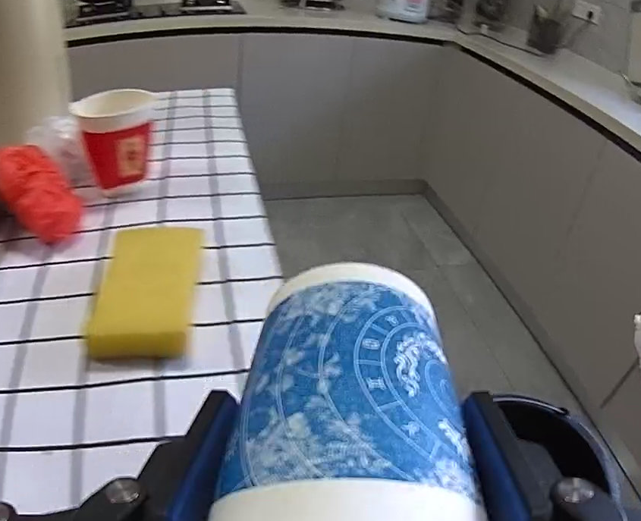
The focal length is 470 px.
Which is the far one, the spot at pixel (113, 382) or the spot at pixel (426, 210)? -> The spot at pixel (426, 210).
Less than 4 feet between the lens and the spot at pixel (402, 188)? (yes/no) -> No.
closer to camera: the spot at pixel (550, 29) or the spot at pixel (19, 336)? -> The spot at pixel (19, 336).
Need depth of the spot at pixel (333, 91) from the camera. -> About 5.6 feet.
